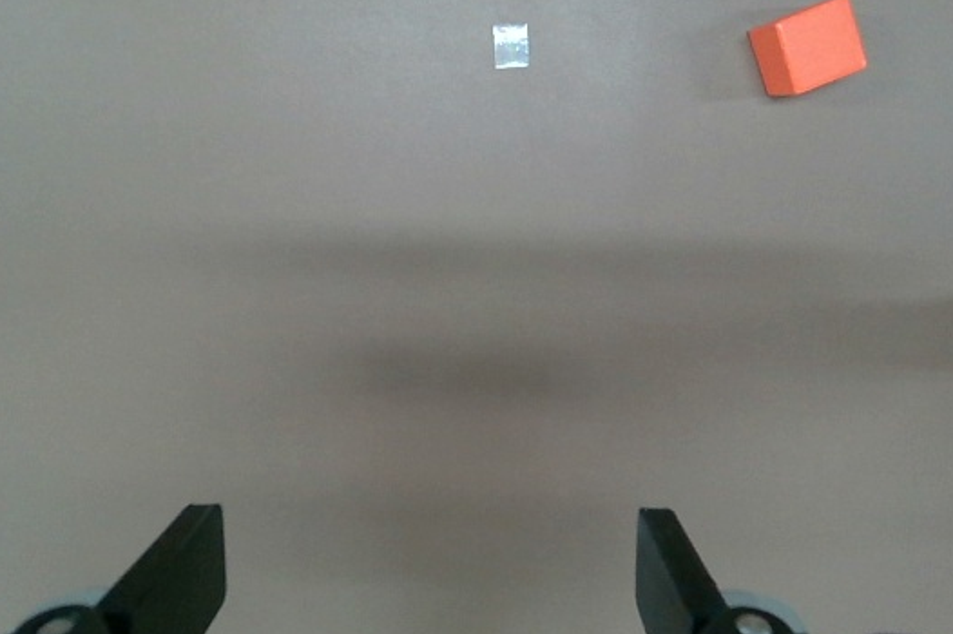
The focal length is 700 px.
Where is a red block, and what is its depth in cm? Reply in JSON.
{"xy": [807, 49], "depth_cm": 45.2}
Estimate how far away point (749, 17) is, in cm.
49.6
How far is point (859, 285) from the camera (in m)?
0.533
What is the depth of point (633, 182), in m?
0.519
